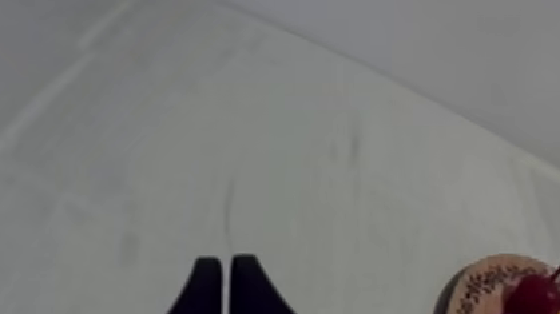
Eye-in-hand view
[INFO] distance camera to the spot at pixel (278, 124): 511 mm
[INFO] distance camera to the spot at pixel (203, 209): 392 mm
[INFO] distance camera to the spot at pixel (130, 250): 337 mm
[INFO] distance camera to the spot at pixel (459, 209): 516 mm
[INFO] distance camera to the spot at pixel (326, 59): 658 mm
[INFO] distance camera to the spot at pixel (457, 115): 688 mm
